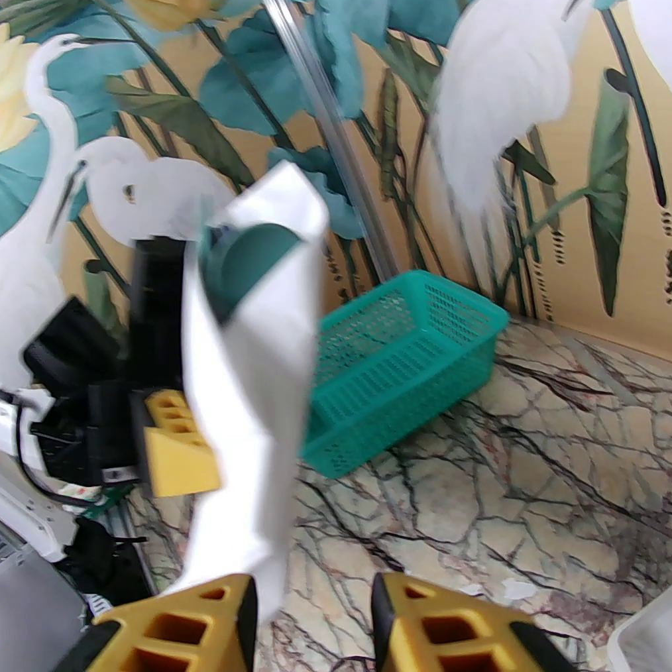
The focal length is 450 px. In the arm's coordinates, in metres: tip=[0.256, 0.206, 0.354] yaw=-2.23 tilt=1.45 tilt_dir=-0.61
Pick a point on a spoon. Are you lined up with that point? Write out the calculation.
Spoon: pixel (247, 259)
Going straight down, the gripper lands: below the image
Gap right in the image ≈ -0.022 m
Gap up in the image ≈ 0.113 m
Image right, in the arm's axes = (cos(yaw), sin(yaw)) = (cos(-2.23), sin(-2.23)) = (-0.612, -0.790)
Image up, in the arm's axes = (-sin(yaw), cos(yaw)) = (0.790, -0.612)
Move = gap right · image right + gap up · image up = -0.022 · (-0.612, -0.790) + 0.113 · (0.790, -0.612) = (0.103, -0.052) m
Goal = tip + move = (0.256, 0.206) + (0.103, -0.052) = (0.359, 0.154) m
Length of the move = √(0.103² + (-0.052)²) = 0.115 m
Lined up (within 0.02 m)? 0.115 ≥ 0.02, so no
